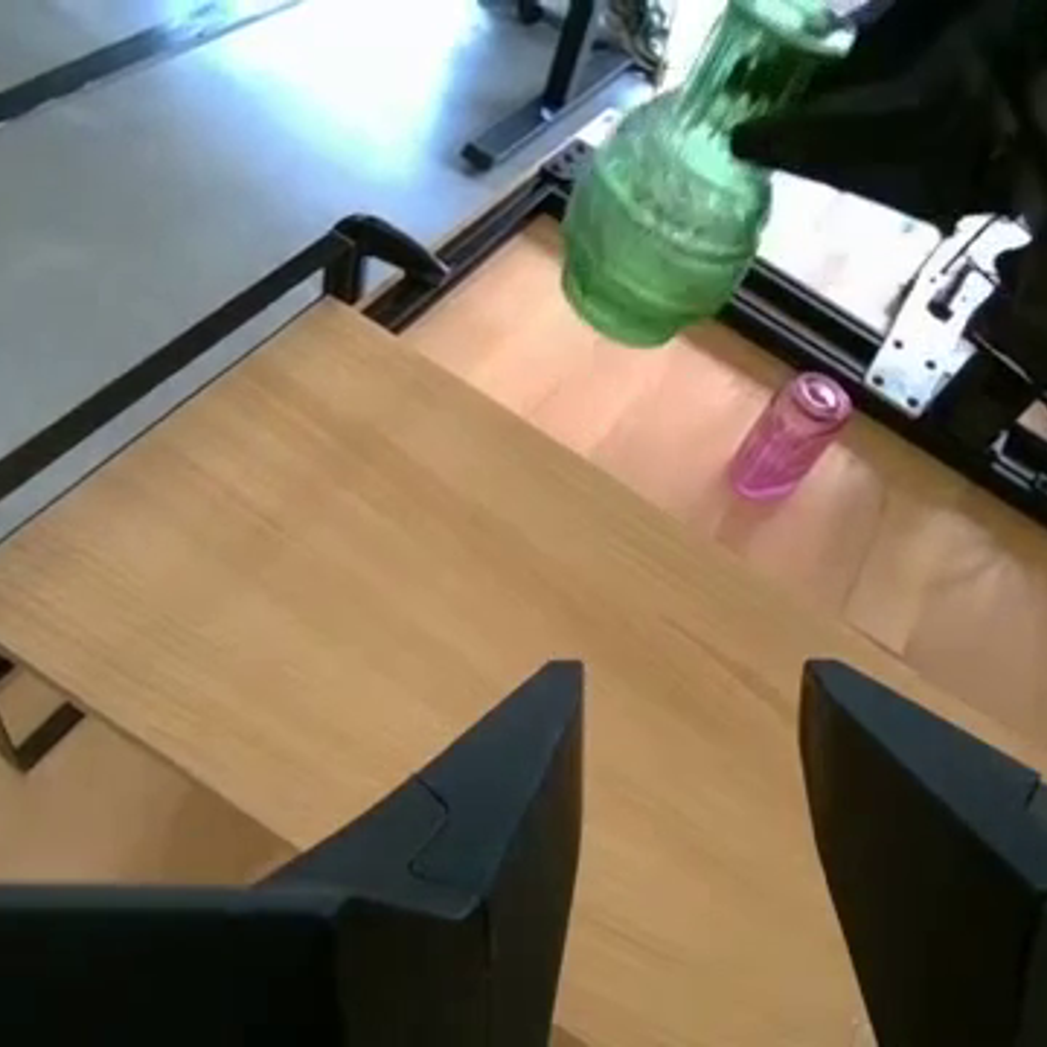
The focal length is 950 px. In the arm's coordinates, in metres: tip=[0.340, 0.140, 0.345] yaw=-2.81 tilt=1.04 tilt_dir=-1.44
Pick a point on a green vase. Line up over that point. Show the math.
Green vase: pixel (667, 207)
Where the gripper would land: (412, 1028)
Gap right in the image ≈ 0.041 m
Gap up in the image ≈ 0.239 m
Image right, in the arm's axes = (cos(yaw), sin(yaw)) = (cos(-2.81), sin(-2.81)) = (-0.946, -0.326)
Image up, in the arm's axes = (-sin(yaw), cos(yaw)) = (0.326, -0.946)
Move = gap right × image right + gap up × image up = 0.041 × (-0.946, -0.326) + 0.239 × (0.326, -0.946) = (0.039, -0.239) m
New position = tip + move = (0.340, 0.140) + (0.039, -0.239) = (0.379, -0.099) m
Length of the move = √(0.039² + (-0.239)²) = 0.242 m
Lined up already (within 0.02 m)? 0.242 ≥ 0.02, so no
